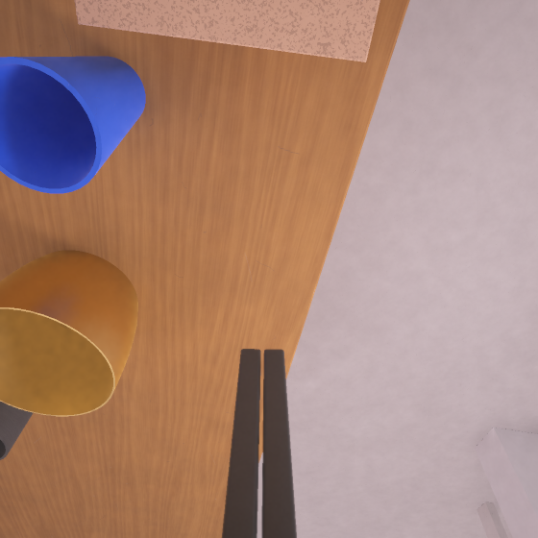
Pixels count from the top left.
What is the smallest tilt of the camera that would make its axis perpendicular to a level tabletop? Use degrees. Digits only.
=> 35
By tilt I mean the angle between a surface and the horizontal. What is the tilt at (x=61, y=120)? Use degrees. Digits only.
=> 84
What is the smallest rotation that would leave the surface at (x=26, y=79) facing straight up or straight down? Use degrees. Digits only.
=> 85
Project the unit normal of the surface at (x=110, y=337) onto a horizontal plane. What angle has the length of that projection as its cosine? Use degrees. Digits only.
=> 1
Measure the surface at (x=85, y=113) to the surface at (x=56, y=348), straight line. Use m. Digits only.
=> 0.26
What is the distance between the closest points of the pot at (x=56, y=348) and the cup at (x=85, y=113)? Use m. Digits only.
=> 0.11
